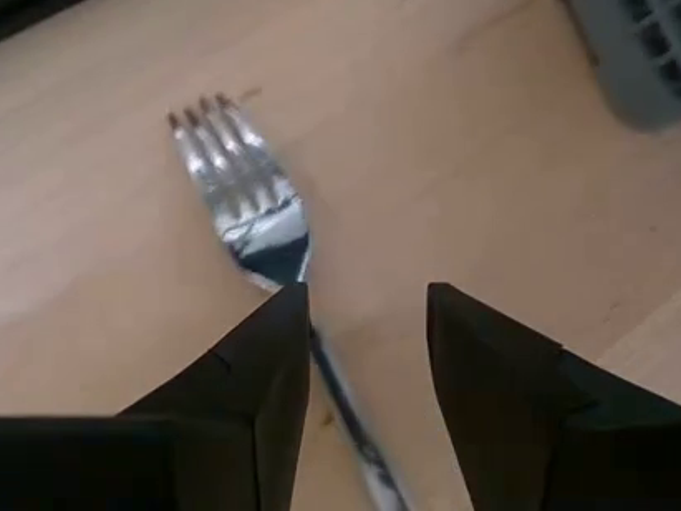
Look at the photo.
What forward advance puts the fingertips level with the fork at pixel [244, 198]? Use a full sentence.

The axial distance from the jaws to the fork at pixel [244, 198] is 3.0 cm.

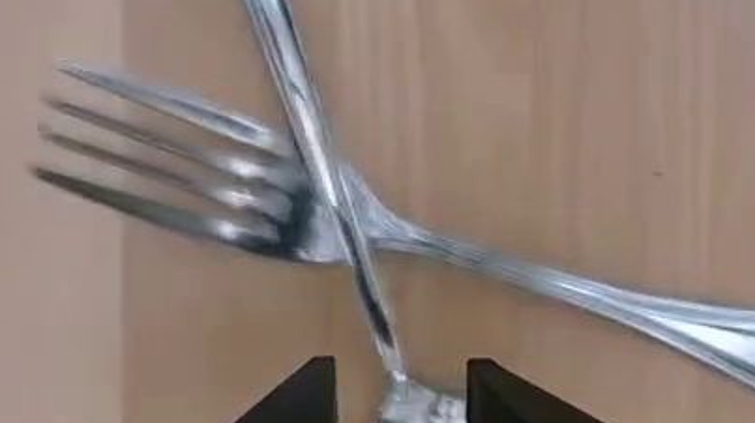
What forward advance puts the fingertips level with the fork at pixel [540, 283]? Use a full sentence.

The axial distance from the jaws to the fork at pixel [540, 283] is 3.4 cm.

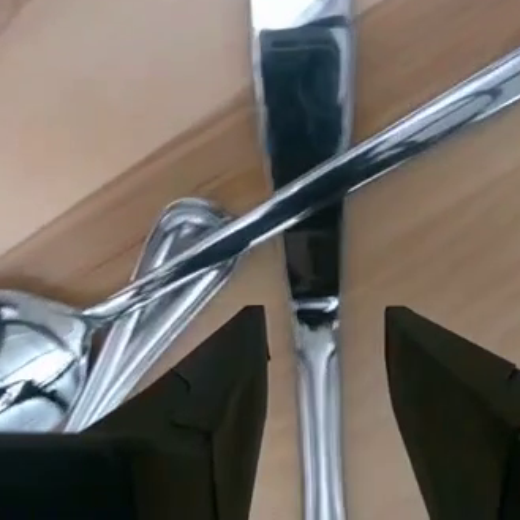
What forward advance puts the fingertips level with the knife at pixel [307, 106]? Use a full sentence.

The axial distance from the jaws to the knife at pixel [307, 106] is 1.2 cm.

